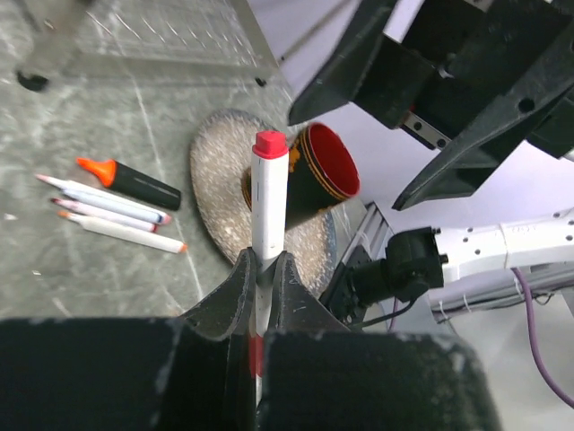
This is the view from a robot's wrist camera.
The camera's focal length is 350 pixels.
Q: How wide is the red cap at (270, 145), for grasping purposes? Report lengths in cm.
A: 1.1cm
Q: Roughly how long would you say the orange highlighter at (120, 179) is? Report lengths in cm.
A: 9.9cm
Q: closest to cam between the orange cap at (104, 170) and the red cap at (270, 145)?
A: The red cap
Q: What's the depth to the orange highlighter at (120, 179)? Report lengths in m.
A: 0.309m
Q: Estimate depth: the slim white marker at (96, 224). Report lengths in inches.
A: 11.1in
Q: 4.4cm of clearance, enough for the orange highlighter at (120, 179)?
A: Yes
